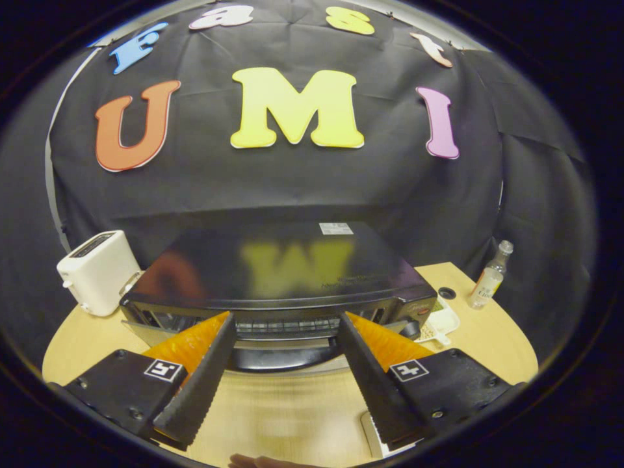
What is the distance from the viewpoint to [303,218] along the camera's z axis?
0.551 m

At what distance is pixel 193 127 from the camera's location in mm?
407

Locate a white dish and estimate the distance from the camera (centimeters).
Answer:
(441, 324), 33.8 centimeters

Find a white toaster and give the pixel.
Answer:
[99, 273]

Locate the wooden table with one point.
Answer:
(284, 409)

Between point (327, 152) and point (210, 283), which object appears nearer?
point (210, 283)

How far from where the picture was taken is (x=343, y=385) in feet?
0.775

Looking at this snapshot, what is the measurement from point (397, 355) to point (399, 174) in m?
0.587

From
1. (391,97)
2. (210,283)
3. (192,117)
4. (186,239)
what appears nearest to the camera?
(210,283)

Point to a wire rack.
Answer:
[287,326]

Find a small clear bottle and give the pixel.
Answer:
(489, 276)

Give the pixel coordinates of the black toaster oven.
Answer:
[284, 266]

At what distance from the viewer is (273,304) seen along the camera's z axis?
16.8 cm

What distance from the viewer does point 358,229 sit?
343 mm

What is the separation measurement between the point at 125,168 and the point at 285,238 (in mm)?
542

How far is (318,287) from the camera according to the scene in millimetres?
193

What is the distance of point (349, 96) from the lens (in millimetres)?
458

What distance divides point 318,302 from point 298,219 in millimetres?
395

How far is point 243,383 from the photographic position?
0.743 feet

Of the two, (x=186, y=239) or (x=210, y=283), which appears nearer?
(x=210, y=283)

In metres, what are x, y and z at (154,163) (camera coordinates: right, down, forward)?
(-0.415, -0.224, 0.411)

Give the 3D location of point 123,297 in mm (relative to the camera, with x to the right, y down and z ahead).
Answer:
(-194, 76, 140)

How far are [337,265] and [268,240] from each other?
113 millimetres
